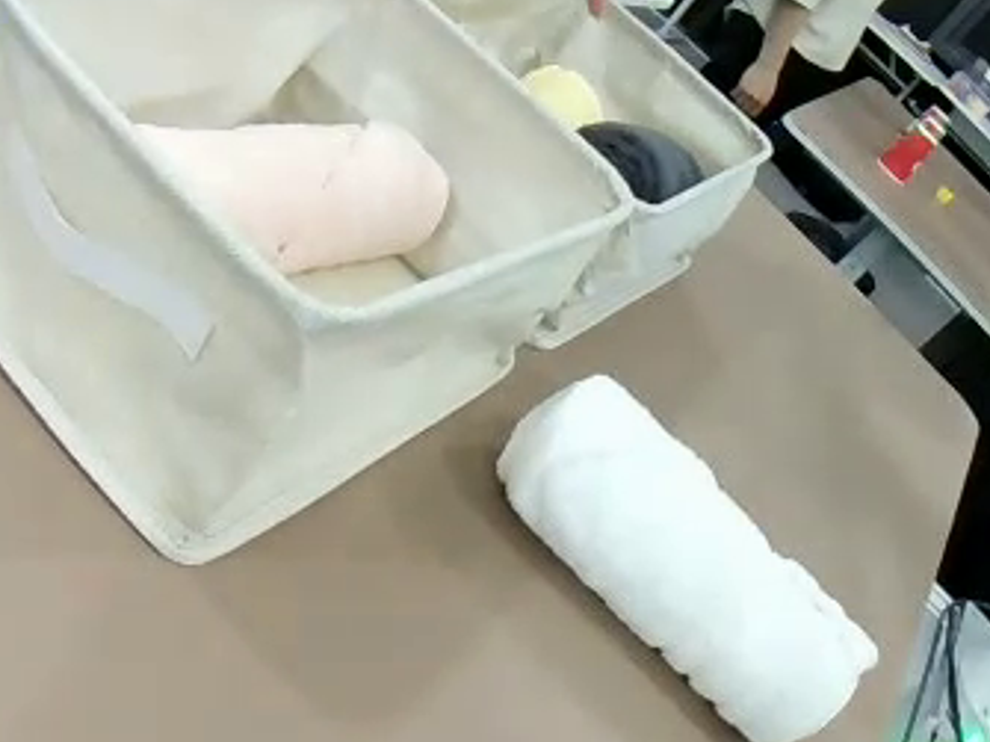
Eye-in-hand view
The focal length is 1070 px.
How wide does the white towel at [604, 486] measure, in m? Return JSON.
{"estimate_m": 0.078}
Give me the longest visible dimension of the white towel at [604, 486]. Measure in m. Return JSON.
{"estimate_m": 0.208}
